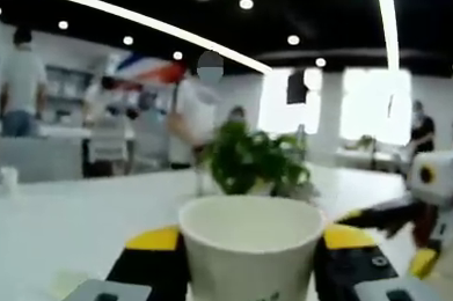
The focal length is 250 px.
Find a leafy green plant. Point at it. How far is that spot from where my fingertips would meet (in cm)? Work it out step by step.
Where the fingertips would meet: at (239, 217), depth ≈ 12.4 cm
Leafy green plant: at (246, 161), depth ≈ 72.4 cm
Ahead = object depth - fingertip depth = 72.4 - 12.4 = 60.0 cm
Right of the fingertips ≈ 0.9 cm
Down from the fingertips ≈ 6.4 cm
Straight-line distance = √(ahead² + right² + down²) = √(60.0² + 0.9² + 6.4²) = 60.3 cm
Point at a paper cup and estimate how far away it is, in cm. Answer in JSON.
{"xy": [256, 261], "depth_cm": 7.9}
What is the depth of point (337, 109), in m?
5.535
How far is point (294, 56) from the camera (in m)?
5.355
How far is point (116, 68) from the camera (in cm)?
486.9
